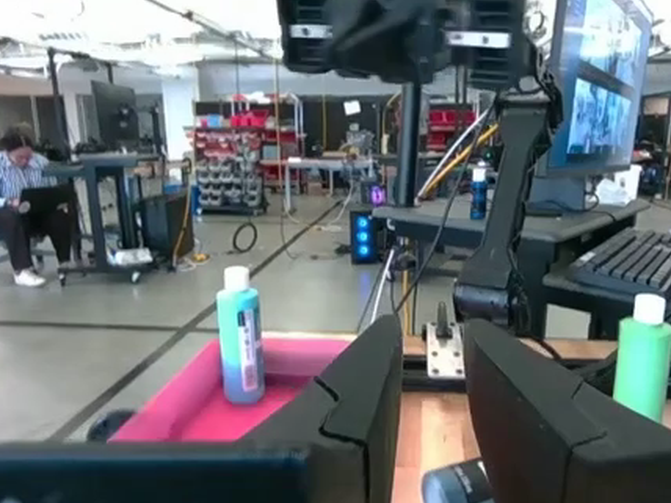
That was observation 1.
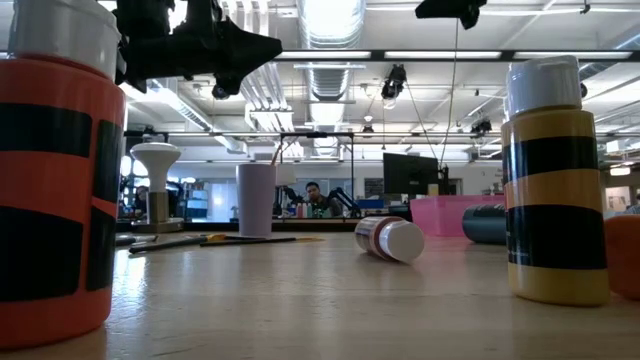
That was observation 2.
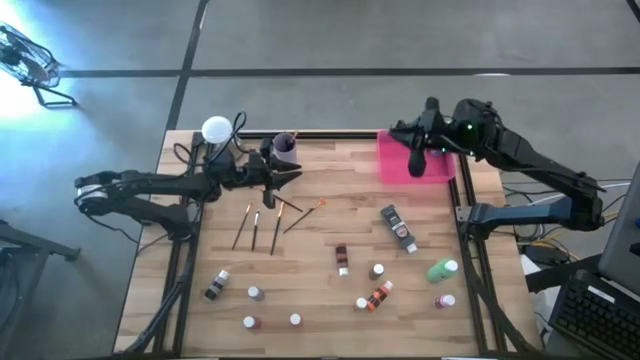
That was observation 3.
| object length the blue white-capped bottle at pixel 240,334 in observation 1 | 165 millimeters |
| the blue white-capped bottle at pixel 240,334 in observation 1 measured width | 48 millimeters |
